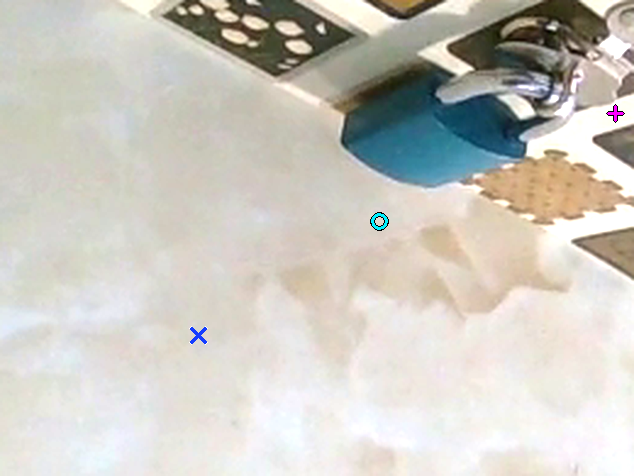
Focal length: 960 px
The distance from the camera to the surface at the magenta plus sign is 166 millimetres.
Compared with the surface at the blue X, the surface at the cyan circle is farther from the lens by 28 millimetres.
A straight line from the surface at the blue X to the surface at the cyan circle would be 47 millimetres long.
